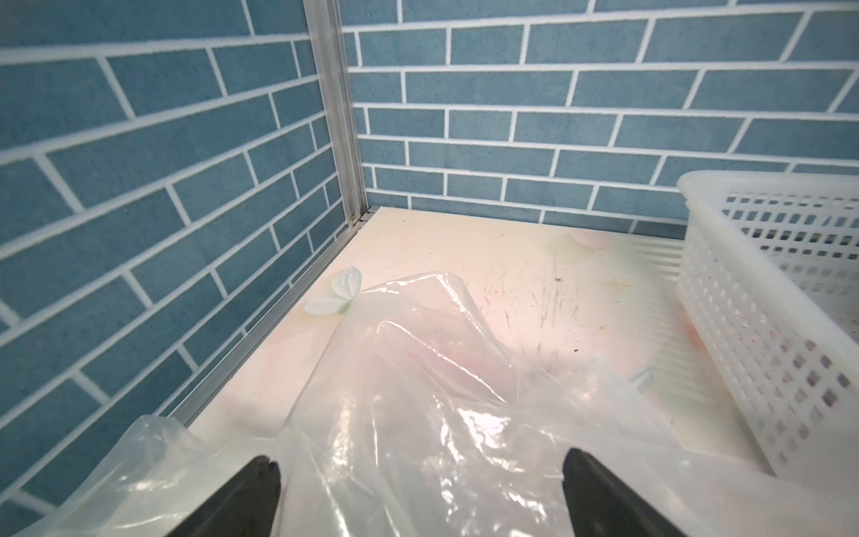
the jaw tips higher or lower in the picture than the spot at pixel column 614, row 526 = Higher
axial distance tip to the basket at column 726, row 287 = 13.3 centimeters
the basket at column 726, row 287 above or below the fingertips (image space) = Above
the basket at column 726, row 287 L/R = Right
